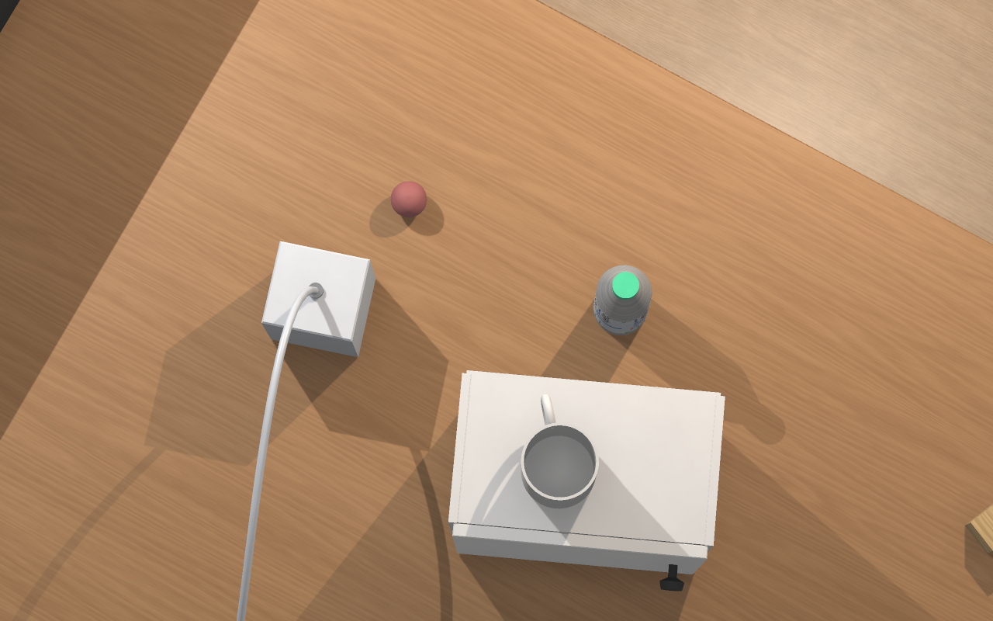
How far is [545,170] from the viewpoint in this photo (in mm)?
3199

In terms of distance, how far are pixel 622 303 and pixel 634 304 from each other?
0.01 metres

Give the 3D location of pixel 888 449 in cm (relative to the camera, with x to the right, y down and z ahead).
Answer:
(45.7, 16.1, 314.2)

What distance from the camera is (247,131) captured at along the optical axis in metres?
3.21

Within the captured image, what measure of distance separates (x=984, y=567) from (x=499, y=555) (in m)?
0.56

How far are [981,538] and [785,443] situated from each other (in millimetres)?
249

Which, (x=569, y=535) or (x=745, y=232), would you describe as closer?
(x=569, y=535)

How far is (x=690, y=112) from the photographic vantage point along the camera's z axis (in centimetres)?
320.9

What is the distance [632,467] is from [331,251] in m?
0.44

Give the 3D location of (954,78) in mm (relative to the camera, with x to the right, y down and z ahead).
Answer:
(663, -335, 3903)

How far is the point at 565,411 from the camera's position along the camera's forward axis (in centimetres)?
290.0

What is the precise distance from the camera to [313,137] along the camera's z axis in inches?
126.30

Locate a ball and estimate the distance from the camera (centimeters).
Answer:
(408, 199), 315.2 centimeters

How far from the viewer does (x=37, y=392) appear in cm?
316.1

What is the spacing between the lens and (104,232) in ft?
10.47

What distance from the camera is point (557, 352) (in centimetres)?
316.3

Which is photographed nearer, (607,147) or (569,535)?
(569,535)
